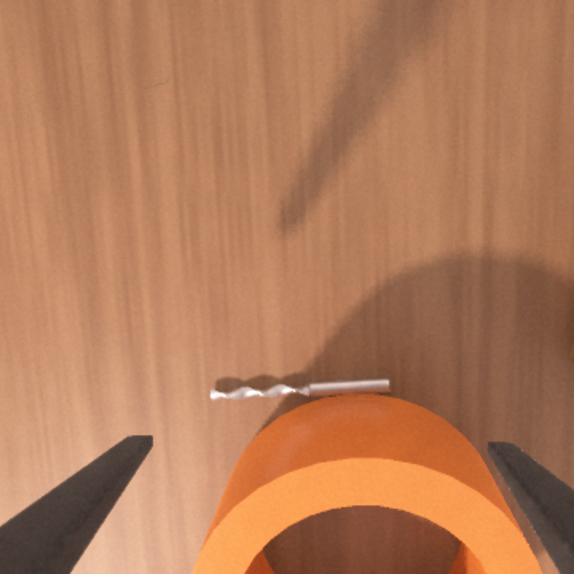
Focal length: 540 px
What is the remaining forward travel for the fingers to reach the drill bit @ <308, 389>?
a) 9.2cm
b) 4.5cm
b) 4.5cm

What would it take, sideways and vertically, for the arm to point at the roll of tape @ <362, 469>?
1.1cm to the right, 0.7cm down.

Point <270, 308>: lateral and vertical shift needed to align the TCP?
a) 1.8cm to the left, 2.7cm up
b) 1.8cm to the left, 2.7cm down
a) 1.8cm to the left, 2.7cm up

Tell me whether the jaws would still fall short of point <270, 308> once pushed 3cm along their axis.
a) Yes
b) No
a) Yes

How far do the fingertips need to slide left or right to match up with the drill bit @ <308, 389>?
0.5cm to the left.

